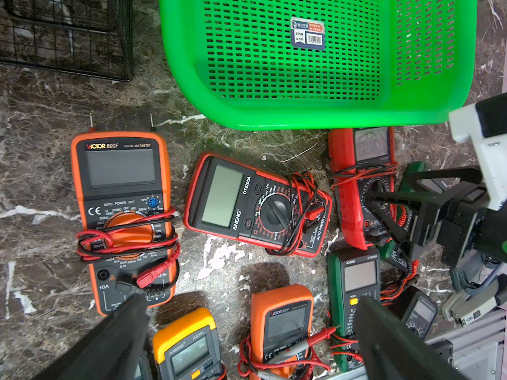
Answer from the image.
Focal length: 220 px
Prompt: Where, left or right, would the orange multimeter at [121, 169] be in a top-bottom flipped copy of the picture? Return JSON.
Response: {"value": "left"}

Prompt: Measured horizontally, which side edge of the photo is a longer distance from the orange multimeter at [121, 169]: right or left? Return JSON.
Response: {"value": "right"}

